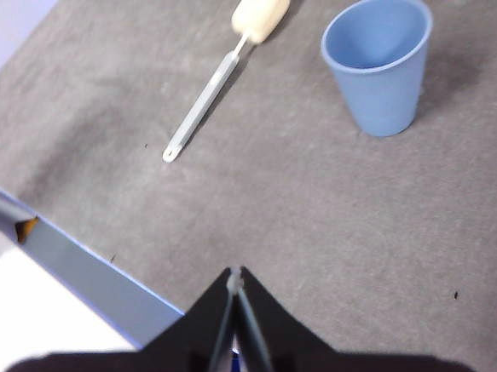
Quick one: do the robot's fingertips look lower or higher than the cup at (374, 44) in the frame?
Lower
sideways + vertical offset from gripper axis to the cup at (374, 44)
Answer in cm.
12.7 centimeters to the right, then 8.0 centimeters up
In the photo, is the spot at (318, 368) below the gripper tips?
Yes
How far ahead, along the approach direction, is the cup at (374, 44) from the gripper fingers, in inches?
Approx. 10.5 inches
